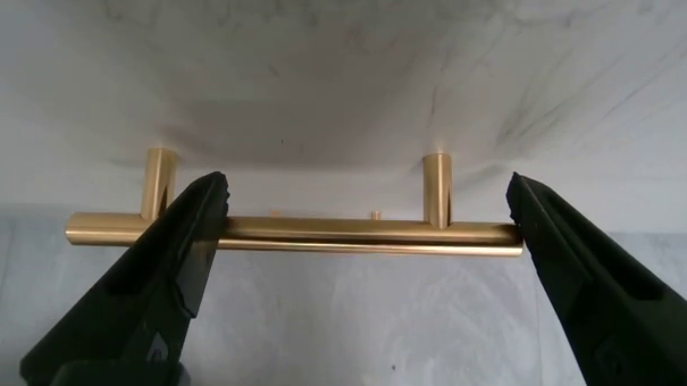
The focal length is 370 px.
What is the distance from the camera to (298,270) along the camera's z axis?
52.5cm

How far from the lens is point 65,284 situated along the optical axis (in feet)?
1.741

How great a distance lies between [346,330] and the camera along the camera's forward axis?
20.22 inches

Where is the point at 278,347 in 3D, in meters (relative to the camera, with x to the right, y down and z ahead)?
(-0.090, 0.215, 0.509)

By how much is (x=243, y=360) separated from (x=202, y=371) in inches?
2.26

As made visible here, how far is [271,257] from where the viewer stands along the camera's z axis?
52.9cm

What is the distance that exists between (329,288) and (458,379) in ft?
0.712

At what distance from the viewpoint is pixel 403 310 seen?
20.38 inches

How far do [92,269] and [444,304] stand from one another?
510mm

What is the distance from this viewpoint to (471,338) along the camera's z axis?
1.688ft

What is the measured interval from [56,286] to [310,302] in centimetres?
37.2

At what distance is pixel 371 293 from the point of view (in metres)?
0.520

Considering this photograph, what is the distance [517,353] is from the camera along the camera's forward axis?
512 millimetres

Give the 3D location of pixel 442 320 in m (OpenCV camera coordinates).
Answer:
(0.138, 0.179, 0.517)

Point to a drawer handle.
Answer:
(321, 234)
